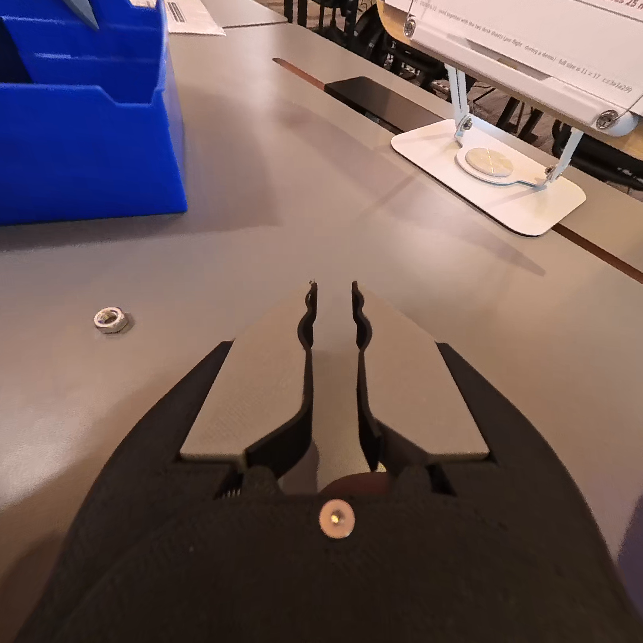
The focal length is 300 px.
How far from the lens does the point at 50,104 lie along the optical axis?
18.8 centimetres

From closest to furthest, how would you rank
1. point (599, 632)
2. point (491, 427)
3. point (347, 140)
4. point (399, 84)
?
point (599, 632), point (491, 427), point (347, 140), point (399, 84)

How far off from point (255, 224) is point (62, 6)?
0.912 feet

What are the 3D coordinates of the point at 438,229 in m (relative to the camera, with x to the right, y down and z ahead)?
(0.124, -0.098, 0.303)

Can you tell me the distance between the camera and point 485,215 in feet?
1.064

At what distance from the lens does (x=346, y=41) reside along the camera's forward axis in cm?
71.3

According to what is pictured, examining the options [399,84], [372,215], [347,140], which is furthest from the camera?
[399,84]

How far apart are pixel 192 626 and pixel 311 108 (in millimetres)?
516

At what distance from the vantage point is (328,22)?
281.2 centimetres

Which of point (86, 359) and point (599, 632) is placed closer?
point (599, 632)

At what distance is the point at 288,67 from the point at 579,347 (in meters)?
0.585

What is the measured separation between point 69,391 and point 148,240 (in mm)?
131

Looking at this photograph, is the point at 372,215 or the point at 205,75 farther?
the point at 205,75

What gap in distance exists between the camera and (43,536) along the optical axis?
153mm

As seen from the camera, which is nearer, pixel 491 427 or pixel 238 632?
pixel 238 632

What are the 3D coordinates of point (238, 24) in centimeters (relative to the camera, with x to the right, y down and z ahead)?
(-15.9, -58.6, 57.9)

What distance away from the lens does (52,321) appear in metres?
0.212

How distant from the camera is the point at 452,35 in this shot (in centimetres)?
25.1

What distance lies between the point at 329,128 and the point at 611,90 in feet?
0.964

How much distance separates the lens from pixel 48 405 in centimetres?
18.4

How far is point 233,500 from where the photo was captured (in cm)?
5.4

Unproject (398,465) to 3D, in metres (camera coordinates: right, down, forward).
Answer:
(0.018, 0.033, 0.070)

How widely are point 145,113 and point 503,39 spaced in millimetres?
281
